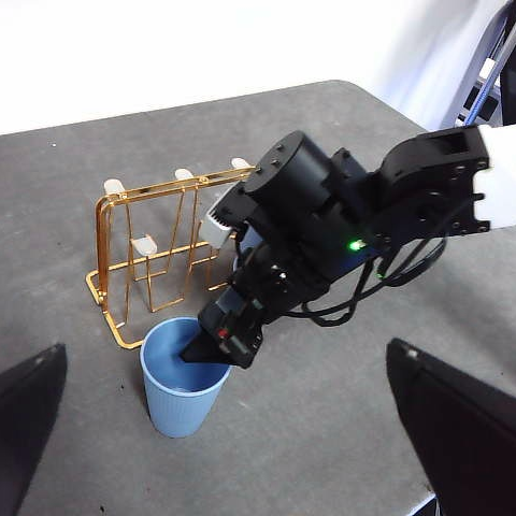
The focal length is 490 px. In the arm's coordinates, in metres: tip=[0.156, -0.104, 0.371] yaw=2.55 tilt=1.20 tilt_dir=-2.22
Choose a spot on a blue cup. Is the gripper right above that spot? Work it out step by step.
Blue cup: pixel (184, 403)
Spot straight below the gripper: below the picture
Error right in the picture ≈ 0.003 m
Error up in the picture ≈ 0.152 m
Picture right, in the arm's axes = (cos(yaw), sin(yaw)) = (cos(2.55), sin(2.55)) = (-0.830, 0.558)
Picture up, in the arm's axes = (-sin(yaw), cos(yaw)) = (-0.558, -0.830)
Move = error right × picture right + error up × picture up = 0.003 × (-0.830, 0.558) + 0.152 × (-0.558, -0.830) = (-0.087, -0.124) m
Goal = tip + move = (0.156, -0.104) + (-0.087, -0.124) = (0.069, -0.228) m
Distance to move = √((-0.087)² + (-0.124)²) = 0.151 m
Lined up (within 0.02 m)? 0.151 ≥ 0.02, so no
